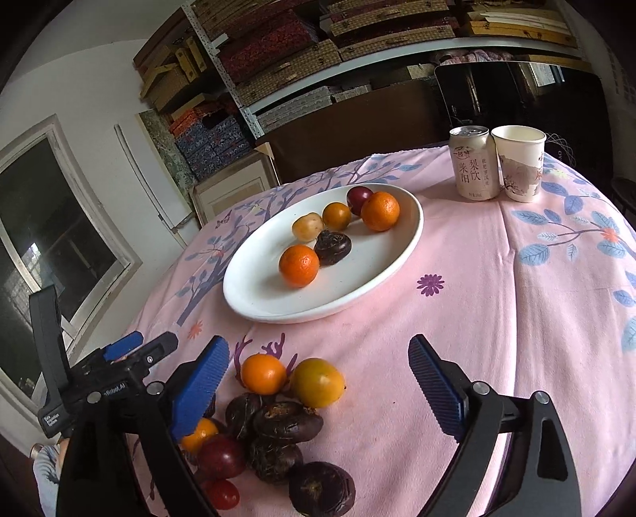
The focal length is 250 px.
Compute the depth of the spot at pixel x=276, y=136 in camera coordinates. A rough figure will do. Maybe 1.09 m.
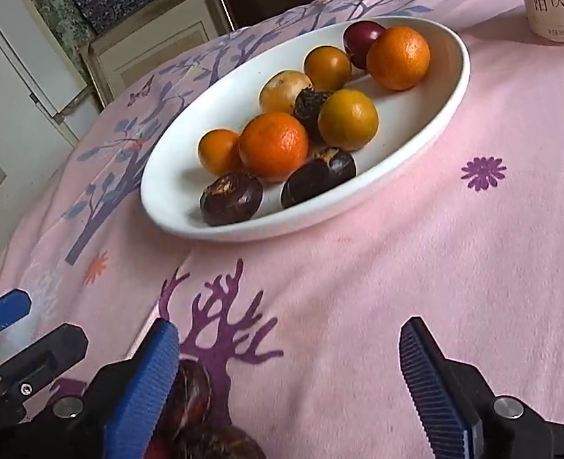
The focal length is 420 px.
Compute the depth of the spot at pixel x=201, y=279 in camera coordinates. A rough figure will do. Maybe 0.26 m.
